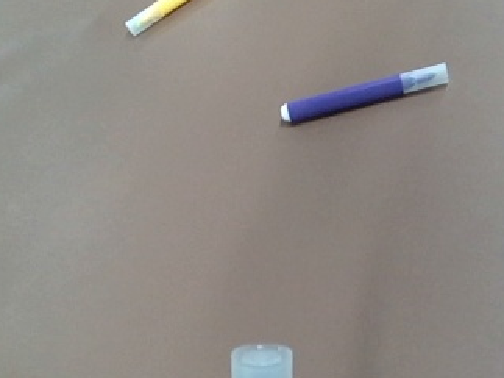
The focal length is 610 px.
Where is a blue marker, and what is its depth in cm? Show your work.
Position in the image: (398, 85)
Edge pixels: (281, 115), (447, 73)
Size in the image = √((447 - 281)² + (115 - 73)²) = 171 px
Physical size ≈ 13.3 cm
Distance = focal length × physical size / size in the image = 610 × 13.3 / 171 = 47.4 cm
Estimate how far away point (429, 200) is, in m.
0.41
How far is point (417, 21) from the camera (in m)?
0.51
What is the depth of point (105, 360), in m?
0.41
